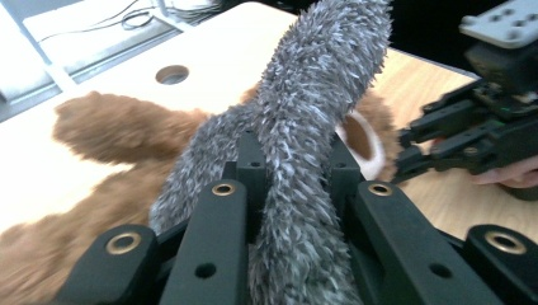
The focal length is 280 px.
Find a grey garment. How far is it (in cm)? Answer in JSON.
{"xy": [325, 62], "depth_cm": 9.6}
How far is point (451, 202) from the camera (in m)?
0.251
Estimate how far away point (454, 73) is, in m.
0.369
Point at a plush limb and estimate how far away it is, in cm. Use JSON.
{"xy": [118, 130], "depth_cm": 15.4}
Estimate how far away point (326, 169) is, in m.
0.086
